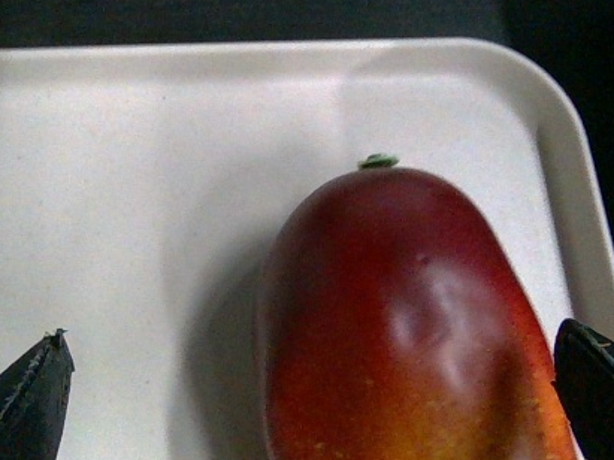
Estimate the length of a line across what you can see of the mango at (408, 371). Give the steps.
True size ≈ 5.4 cm
Edges: (264, 406), (544, 339)
Apparent size = √((544 - 264)² + (406 - 339)²) = 288 px
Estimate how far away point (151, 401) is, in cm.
15.2
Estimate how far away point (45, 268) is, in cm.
16.1
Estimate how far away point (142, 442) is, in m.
0.149
